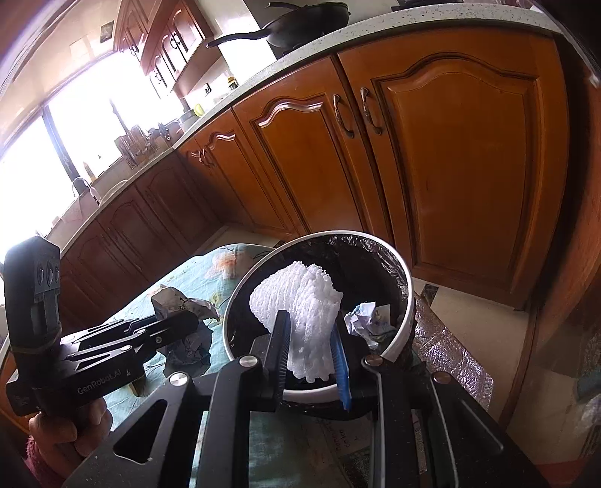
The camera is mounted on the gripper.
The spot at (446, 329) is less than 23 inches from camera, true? Yep
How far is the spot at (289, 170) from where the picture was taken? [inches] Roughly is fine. It's about 29 inches away.
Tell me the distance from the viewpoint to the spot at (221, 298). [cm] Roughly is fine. 31 centimeters.
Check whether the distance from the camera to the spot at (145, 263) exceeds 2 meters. Nope
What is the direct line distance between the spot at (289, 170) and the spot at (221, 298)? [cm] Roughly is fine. My estimate is 54 centimeters.
